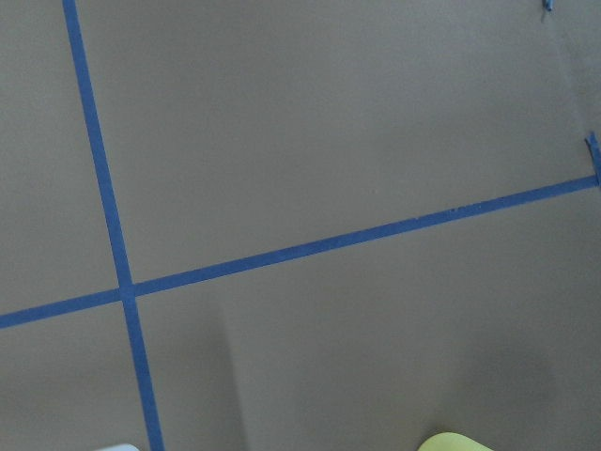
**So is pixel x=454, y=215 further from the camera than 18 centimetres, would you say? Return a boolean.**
True

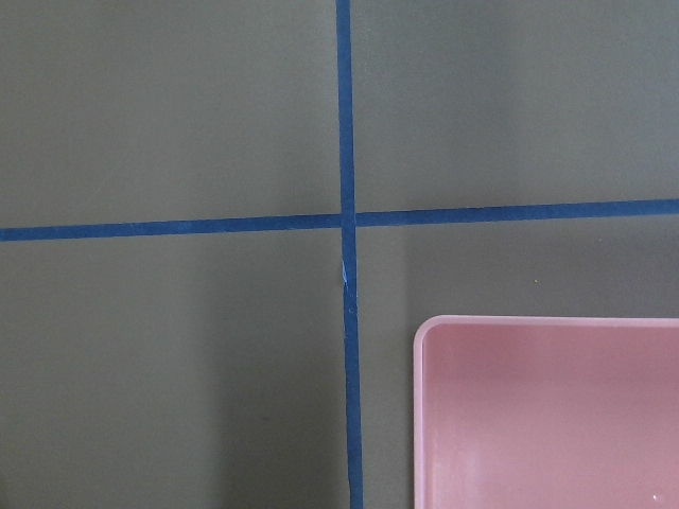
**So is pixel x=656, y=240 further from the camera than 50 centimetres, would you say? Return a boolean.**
False

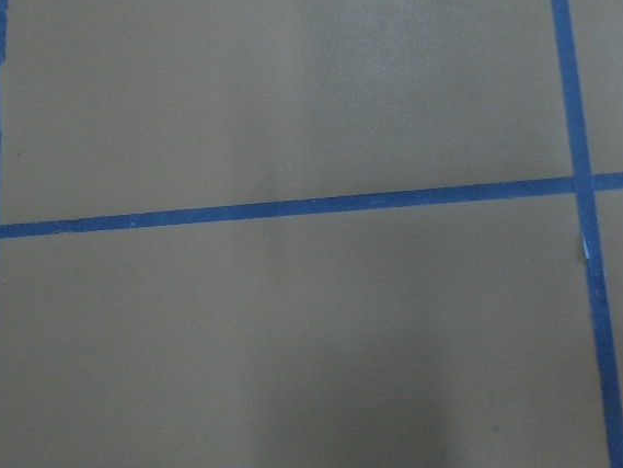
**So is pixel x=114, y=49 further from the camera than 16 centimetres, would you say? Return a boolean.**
True

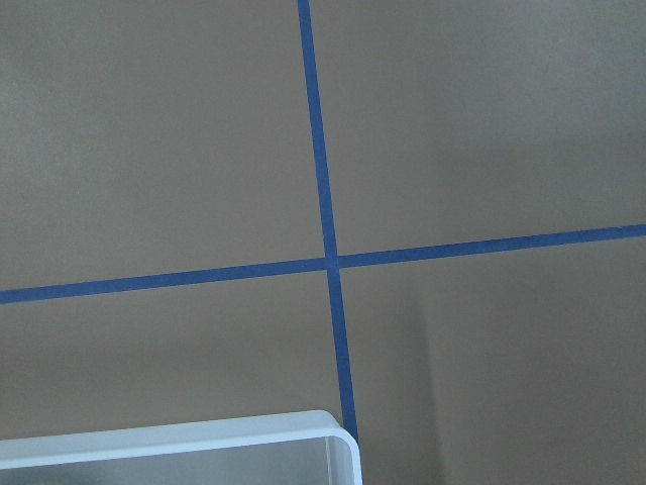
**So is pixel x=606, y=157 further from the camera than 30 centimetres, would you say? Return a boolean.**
True

